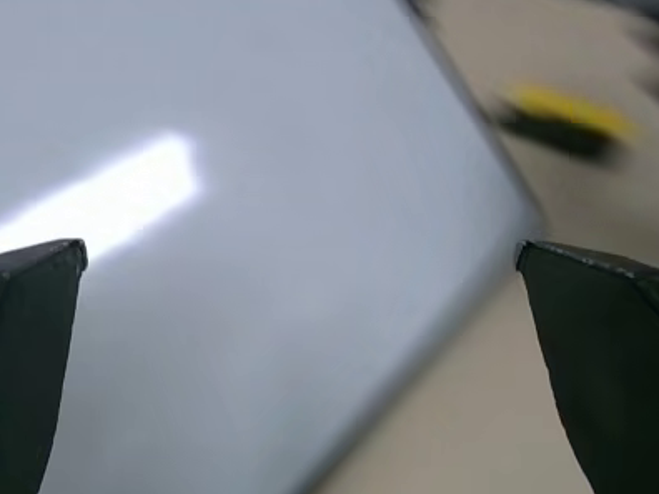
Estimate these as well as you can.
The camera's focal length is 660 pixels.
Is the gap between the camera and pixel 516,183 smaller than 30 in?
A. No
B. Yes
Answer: B
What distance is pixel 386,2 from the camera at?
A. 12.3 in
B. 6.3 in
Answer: A
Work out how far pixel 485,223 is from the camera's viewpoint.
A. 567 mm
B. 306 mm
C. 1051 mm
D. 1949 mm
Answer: B
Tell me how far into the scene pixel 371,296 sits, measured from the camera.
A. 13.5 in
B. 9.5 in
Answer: B
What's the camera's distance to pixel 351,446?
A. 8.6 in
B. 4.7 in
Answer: A
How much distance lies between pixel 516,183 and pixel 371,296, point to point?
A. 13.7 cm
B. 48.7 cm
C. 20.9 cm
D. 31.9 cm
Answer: A
